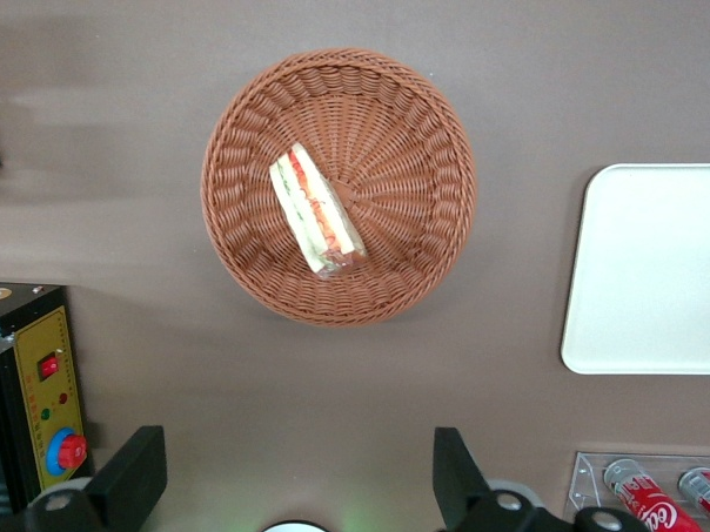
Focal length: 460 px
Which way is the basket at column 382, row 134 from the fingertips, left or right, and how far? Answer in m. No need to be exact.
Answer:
Right by 0.06 m
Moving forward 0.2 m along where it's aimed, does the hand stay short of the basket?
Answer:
Yep
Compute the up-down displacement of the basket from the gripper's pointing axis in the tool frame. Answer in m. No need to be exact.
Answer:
Up by 0.16 m
